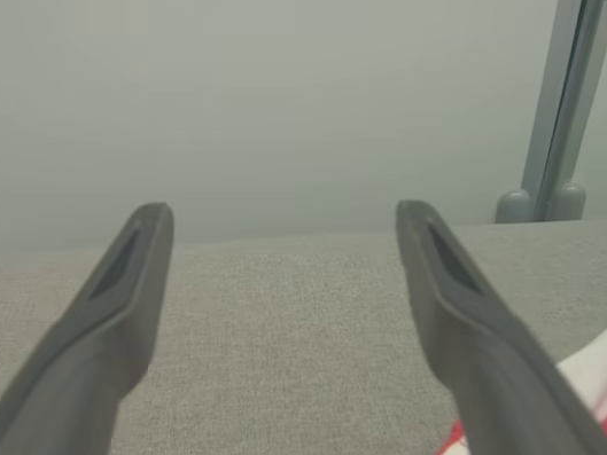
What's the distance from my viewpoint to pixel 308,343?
11.5 inches
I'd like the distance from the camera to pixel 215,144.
24.7 inches
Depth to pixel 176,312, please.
12.6 inches
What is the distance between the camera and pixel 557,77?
25.2 inches
